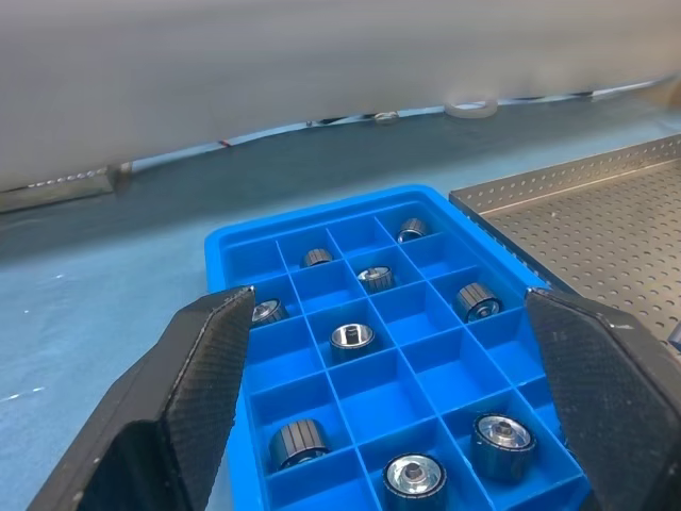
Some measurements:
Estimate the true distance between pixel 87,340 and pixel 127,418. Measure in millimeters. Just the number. 370
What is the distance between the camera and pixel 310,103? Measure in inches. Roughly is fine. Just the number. 28
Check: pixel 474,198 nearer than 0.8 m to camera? yes
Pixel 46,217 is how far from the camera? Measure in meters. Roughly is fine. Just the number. 0.57
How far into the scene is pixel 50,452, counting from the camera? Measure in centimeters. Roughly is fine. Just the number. 28
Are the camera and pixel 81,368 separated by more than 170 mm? yes
